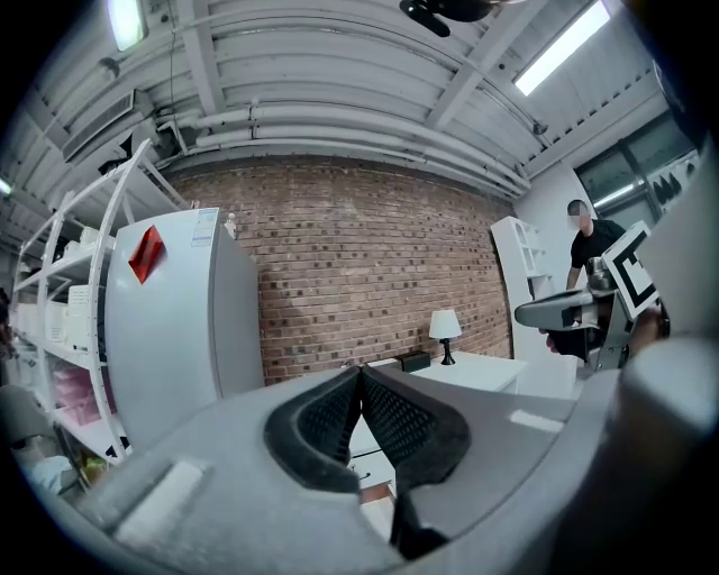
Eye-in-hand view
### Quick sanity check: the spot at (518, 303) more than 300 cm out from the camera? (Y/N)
N.

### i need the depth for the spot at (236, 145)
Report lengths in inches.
It's roughly 36.1 in from the lens.

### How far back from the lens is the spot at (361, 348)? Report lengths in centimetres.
Around 104.6 cm.

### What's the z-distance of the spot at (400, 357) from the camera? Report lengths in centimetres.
Its depth is about 102.3 cm.

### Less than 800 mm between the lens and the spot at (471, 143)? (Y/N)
N.

